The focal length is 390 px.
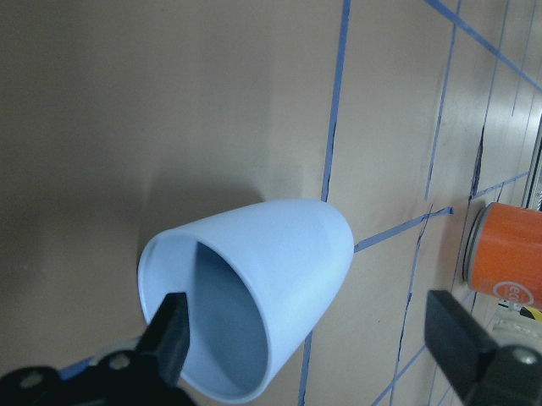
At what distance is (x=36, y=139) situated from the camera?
0.470 feet

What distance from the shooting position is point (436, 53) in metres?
0.440

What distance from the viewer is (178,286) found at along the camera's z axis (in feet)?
0.665

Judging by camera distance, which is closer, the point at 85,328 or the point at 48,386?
the point at 48,386

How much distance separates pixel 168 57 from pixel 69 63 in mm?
45

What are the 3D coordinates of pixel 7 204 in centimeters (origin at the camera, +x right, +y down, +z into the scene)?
(-9.5, 0.0, 14.0)

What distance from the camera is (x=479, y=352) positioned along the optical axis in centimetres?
10.4

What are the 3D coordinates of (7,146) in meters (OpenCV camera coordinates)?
(-0.093, -0.020, 0.136)

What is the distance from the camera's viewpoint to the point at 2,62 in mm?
131

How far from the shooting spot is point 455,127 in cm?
54.4

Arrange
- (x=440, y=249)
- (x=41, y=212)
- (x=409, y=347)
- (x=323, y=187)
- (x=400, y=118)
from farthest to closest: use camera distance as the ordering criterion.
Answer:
(x=440, y=249) > (x=409, y=347) > (x=400, y=118) > (x=323, y=187) > (x=41, y=212)

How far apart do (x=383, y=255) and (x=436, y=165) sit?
0.166 m

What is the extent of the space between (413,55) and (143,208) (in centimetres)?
32.6

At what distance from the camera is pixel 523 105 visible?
946 millimetres

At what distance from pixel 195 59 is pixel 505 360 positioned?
17.2cm

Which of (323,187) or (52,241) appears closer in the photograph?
(52,241)

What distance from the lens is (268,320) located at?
0.152 metres

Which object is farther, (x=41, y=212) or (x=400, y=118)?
(x=400, y=118)

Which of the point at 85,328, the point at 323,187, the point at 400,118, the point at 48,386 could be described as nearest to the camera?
the point at 48,386

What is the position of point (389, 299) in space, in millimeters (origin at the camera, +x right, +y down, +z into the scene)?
(137, 113, 464)

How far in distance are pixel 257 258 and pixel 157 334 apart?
0.060 meters

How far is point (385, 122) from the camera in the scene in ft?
1.215

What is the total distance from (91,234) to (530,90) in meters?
1.136
